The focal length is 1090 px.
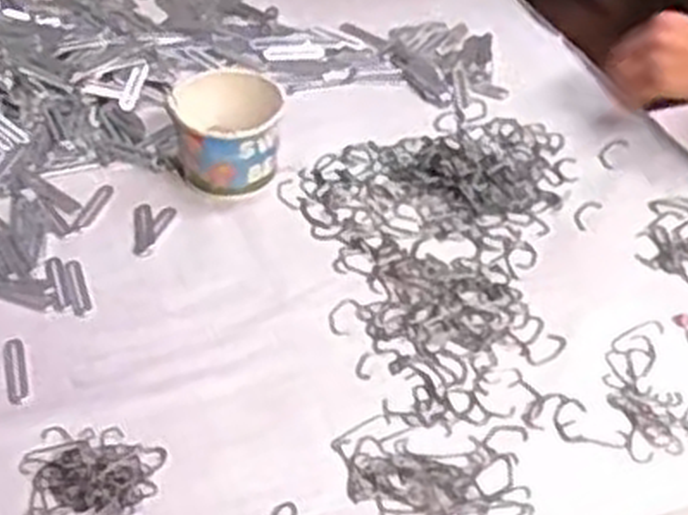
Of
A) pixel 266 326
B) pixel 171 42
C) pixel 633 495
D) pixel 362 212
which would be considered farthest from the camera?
pixel 171 42

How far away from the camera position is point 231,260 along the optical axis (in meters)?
0.850

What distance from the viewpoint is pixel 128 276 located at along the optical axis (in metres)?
0.824

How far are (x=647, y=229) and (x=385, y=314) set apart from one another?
23.8cm

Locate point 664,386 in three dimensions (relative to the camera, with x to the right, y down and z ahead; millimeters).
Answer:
(216, 87, 780)

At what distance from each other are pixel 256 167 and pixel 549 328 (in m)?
0.259

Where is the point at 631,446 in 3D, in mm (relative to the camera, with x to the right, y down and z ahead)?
(184, 122, 740)

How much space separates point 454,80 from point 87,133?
350mm

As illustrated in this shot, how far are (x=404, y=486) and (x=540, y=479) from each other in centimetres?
8.6

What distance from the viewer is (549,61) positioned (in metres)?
1.060

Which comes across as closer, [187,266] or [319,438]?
[319,438]

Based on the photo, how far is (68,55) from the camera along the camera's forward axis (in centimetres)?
97.3

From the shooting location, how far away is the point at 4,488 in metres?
0.679

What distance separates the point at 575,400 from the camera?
2.501 ft

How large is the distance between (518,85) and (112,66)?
0.379 metres

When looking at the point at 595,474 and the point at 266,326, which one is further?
the point at 266,326

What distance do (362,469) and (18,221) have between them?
35.5 cm

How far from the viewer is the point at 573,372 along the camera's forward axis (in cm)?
78.2

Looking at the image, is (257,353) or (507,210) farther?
(507,210)

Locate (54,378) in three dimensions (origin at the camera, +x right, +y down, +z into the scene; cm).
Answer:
(-20.3, 8.5, 75.0)

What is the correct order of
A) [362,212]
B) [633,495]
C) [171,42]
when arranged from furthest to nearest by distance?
[171,42] > [362,212] > [633,495]

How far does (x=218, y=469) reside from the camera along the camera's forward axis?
70.1 cm

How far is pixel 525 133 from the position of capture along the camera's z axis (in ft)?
3.242
